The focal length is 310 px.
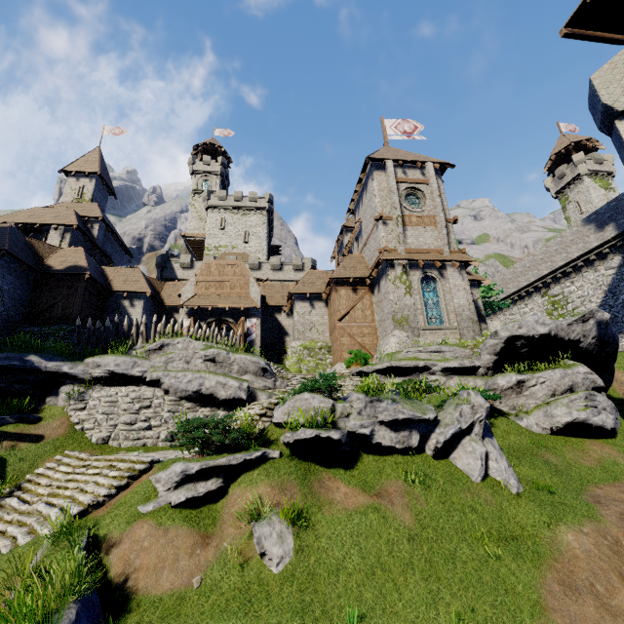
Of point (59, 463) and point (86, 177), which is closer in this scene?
point (59, 463)

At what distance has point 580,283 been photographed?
24.9 m

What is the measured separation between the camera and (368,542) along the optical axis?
25.1 feet

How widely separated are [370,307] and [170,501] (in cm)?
1843

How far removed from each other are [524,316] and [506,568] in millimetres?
28820

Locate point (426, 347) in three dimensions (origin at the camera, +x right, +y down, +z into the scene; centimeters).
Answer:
(665, 207, 1811)

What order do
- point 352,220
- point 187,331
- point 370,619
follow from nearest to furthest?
point 370,619
point 187,331
point 352,220

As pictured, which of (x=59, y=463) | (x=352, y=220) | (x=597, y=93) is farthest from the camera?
(x=352, y=220)

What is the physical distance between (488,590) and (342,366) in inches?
593

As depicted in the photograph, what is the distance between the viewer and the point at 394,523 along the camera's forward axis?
26.6 ft

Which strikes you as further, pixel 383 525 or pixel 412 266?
pixel 412 266

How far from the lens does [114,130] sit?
3959cm

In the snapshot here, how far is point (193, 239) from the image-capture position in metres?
52.3

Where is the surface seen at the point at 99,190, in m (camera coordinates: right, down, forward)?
(-24.43, -13.98, 35.94)

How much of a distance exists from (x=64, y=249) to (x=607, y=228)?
132 ft

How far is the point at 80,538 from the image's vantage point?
7.06 meters

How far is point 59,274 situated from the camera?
2141 cm

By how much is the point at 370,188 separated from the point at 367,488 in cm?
2223

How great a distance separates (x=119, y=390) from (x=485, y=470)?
50.7ft

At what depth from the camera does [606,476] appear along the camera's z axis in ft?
35.6

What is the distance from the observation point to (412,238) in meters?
22.9

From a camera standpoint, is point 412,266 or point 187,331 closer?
point 187,331

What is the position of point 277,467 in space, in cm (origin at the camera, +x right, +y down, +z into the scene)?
(-101, 456, 914)
